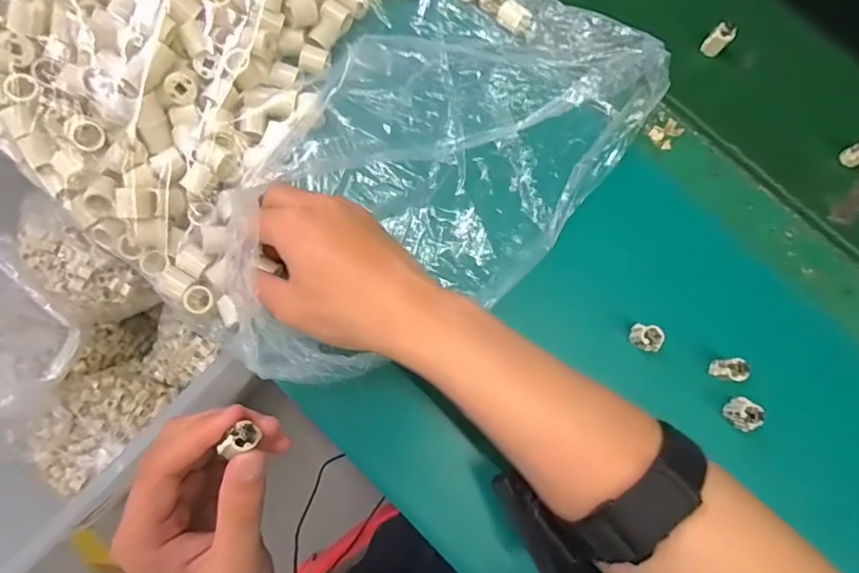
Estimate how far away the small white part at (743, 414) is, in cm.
33.2
